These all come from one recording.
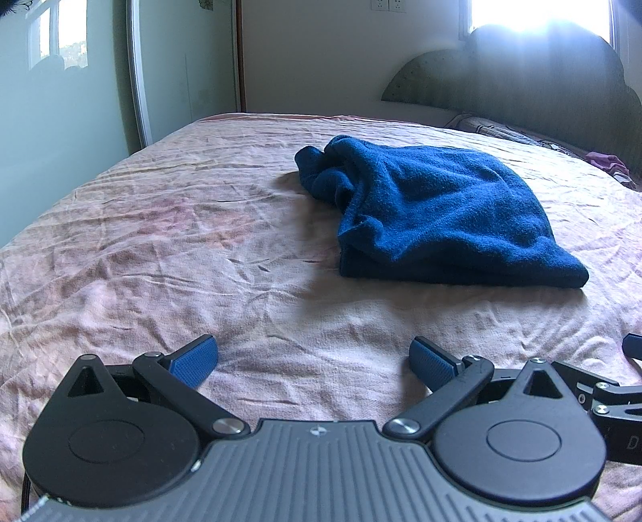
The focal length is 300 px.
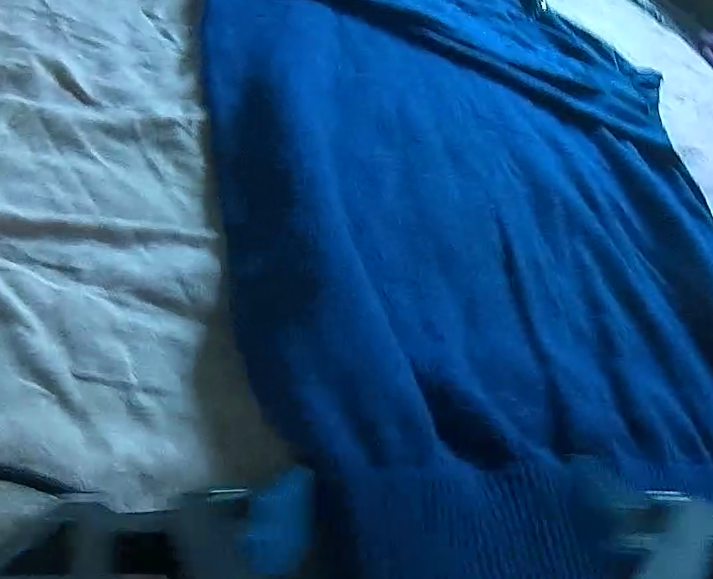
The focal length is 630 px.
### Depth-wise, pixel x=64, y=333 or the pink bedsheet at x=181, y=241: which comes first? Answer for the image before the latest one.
Weighing pixel x=64, y=333 against the pink bedsheet at x=181, y=241 for camera distance, the nearer is pixel x=64, y=333.

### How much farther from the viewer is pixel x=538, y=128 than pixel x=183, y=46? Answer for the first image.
Seen from the camera, pixel x=538, y=128 lies further off than pixel x=183, y=46 by about 31.7 centimeters.

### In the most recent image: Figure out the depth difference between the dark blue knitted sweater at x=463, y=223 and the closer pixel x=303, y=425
The depth gap between pixel x=303, y=425 and the farther dark blue knitted sweater at x=463, y=223 is 9.6 centimeters.

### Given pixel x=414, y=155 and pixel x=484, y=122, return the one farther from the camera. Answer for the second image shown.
Of the pair pixel x=414, y=155 and pixel x=484, y=122, the one farther out is pixel x=484, y=122.

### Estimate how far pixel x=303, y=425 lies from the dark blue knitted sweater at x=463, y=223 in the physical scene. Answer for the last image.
Measured point to point, the dark blue knitted sweater at x=463, y=223 and pixel x=303, y=425 are 13.0 centimeters apart.

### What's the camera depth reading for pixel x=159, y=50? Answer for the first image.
The scene depth at pixel x=159, y=50 is 72.9 centimeters.

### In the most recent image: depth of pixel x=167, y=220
The estimated depth of pixel x=167, y=220 from the camera is 19.8 centimeters.

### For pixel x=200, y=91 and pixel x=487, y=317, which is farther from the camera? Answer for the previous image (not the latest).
Comparing how far pixel x=200, y=91 and pixel x=487, y=317 are from the camera, the farther is pixel x=200, y=91.

